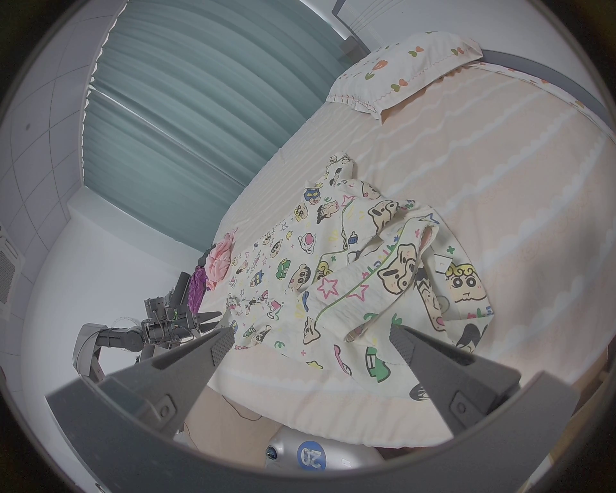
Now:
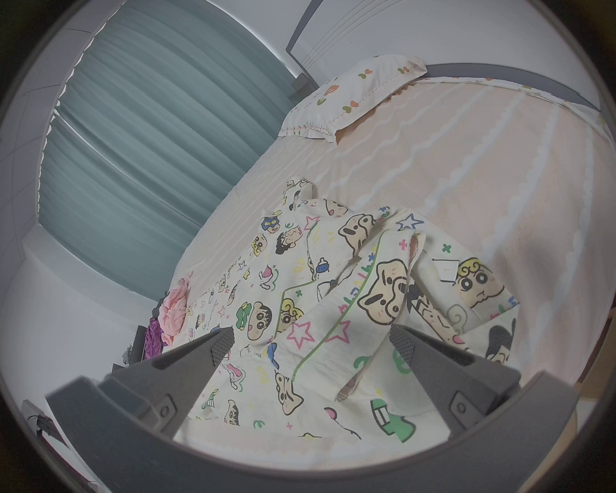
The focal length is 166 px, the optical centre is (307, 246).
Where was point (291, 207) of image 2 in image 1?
[331, 182]
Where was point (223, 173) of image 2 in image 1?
[269, 135]
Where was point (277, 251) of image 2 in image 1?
[317, 222]
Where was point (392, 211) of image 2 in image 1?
[416, 205]
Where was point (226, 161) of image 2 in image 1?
[272, 123]
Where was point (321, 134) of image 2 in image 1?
[367, 109]
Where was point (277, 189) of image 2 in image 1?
[320, 161]
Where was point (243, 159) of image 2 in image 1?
[289, 122]
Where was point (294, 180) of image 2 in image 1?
[337, 156]
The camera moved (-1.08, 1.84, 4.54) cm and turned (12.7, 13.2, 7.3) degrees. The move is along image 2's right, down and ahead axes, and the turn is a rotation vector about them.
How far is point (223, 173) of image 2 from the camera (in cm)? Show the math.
Match in image 1: (269, 135)
Lens distortion: too large to triangulate
Depth: about 134.2 cm
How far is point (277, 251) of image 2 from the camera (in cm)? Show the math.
Match in image 1: (317, 222)
Lens distortion: small
With the camera's turn undone = (317, 222) rotated by (-12.7, -13.2, -7.3) degrees = (278, 260)
Shift in y = 260 - 251 = 9 px, too small to triangulate
Depth: about 27.7 cm
